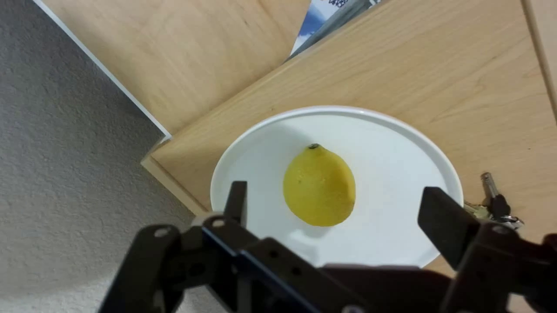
I'd like to know which is nearer the camera: the pulled-out drawer at (196, 56) or the yellow fruit at (318, 186).

The yellow fruit

Verify: the point at (243, 210) has smaller depth from the camera than the white plate at (405, 169).

Yes

What's the distance from my viewpoint to the printed paper at (316, 22) (cm)?

Approximately 28.6 cm

